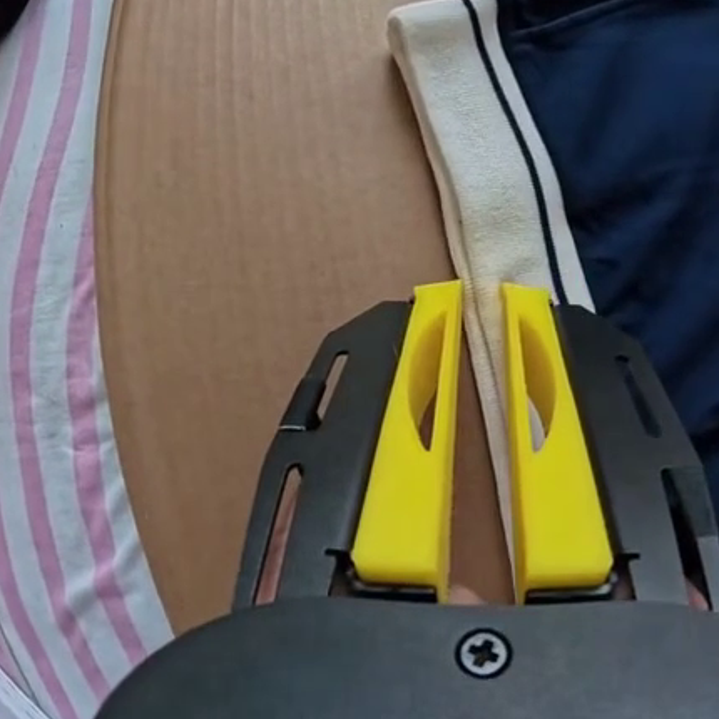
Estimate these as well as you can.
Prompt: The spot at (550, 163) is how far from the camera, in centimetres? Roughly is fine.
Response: approximately 26 cm

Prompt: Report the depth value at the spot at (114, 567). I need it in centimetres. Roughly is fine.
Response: approximately 27 cm

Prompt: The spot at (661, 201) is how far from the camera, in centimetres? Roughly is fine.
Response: approximately 27 cm

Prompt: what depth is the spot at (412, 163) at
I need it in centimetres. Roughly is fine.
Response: approximately 28 cm

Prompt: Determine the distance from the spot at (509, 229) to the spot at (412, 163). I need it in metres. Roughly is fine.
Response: approximately 0.08 m

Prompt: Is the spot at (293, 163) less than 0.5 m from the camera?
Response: yes

